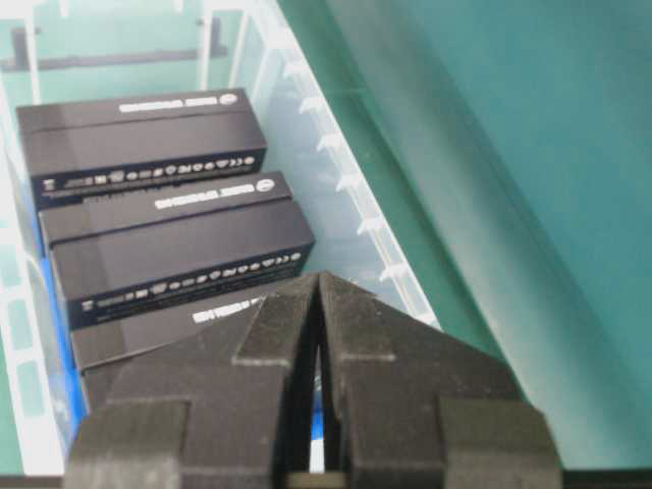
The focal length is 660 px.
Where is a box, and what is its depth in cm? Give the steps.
Position in the image: (87, 150)
Edge pixels: (26, 159), (255, 118)
Size in the image = sqrt((255 - 26)^2 + (159 - 118)^2) = 233 px
Real size ≈ 14.0 cm
Depth = focal length * real size / size in the image = 660 * 14.0 / 233 = 39.7 cm
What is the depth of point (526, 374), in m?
0.49
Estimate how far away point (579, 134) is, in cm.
47.6
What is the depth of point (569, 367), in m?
0.48
